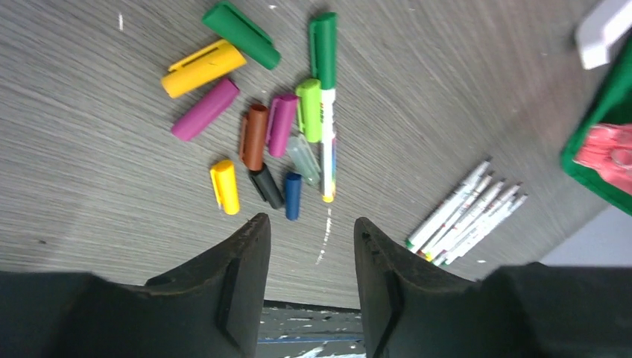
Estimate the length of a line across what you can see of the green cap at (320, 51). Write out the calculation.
Physical size ≈ 1.4 cm
Opposite edges: (311, 51), (335, 51)
Size in pixels = 335 - 311 = 24 px
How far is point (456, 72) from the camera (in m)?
0.243
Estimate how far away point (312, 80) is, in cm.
19.1
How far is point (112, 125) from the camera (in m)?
0.164
